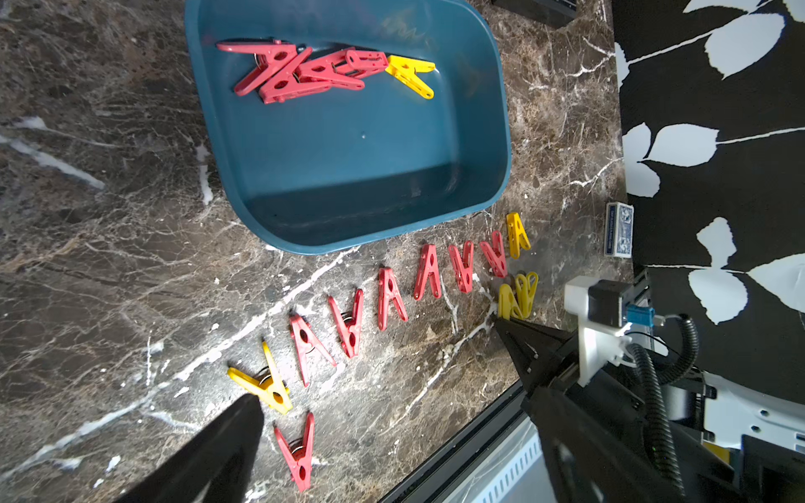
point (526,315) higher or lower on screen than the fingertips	higher
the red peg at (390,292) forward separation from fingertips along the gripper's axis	159 mm
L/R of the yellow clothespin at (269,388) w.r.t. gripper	left
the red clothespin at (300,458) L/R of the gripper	left
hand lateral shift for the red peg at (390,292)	5 mm left
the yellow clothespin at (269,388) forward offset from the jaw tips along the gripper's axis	84 mm
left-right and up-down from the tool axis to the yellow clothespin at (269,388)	96 mm left, 102 mm down
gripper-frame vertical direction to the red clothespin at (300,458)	down
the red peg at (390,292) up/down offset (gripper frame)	72 mm down
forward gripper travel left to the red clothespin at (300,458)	69 mm
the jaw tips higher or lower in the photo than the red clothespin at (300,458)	higher
